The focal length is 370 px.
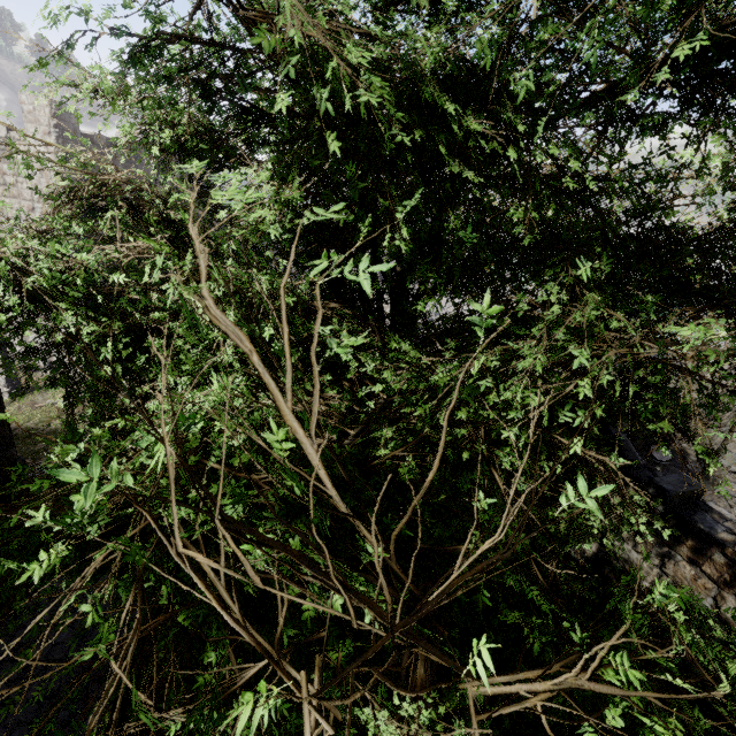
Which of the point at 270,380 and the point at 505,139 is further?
the point at 505,139

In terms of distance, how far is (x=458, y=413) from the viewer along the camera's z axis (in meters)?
3.26

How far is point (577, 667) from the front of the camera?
1.22 m

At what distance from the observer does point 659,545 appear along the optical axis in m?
5.30

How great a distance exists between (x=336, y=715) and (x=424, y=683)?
12.0 inches

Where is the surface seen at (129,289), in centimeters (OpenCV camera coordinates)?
(-233, -77, 359)

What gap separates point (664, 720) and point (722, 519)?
214 inches

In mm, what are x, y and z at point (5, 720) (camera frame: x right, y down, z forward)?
(-6451, 6267, 6543)

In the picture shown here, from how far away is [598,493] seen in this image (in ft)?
3.41

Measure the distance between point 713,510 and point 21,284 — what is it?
8660mm

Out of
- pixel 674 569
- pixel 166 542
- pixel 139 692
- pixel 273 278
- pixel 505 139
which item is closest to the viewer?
pixel 139 692

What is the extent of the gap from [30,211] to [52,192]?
58.0 ft

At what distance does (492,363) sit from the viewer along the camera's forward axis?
3.23m

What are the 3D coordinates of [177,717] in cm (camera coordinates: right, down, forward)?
(-60, 111, 117)

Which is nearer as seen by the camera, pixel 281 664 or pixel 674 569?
pixel 281 664

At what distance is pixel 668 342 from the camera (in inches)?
126

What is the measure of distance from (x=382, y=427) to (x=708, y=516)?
5.15 meters

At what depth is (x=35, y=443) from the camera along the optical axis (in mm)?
14219

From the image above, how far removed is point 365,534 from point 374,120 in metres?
2.77

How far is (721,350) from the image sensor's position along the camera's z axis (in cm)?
285

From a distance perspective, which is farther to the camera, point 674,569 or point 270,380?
point 674,569

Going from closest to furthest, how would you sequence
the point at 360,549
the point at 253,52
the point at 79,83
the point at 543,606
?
1. the point at 360,549
2. the point at 543,606
3. the point at 253,52
4. the point at 79,83

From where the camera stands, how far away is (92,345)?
3.17 meters
